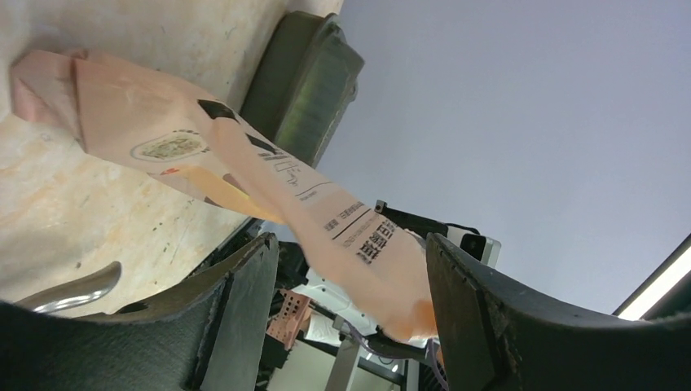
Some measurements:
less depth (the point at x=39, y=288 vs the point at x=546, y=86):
the point at x=39, y=288
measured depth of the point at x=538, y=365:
6.0 cm
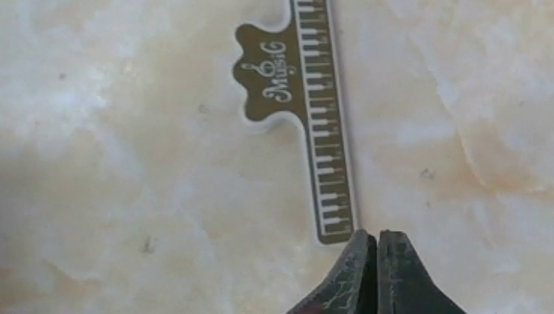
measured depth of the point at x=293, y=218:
28.0 cm
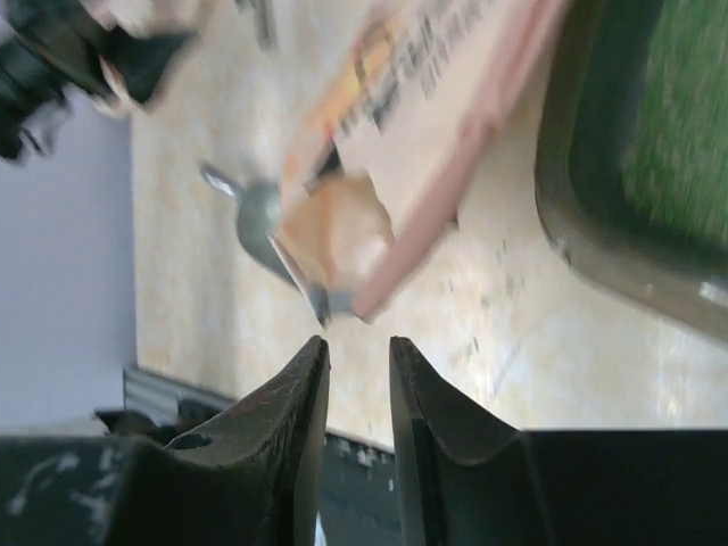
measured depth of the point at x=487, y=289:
37.2 cm
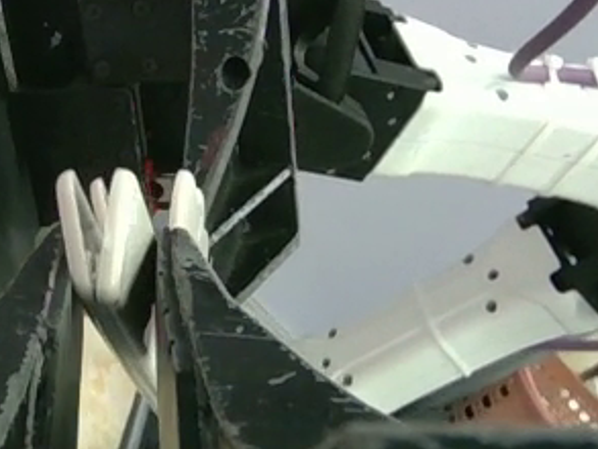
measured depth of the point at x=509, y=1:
80.6 cm
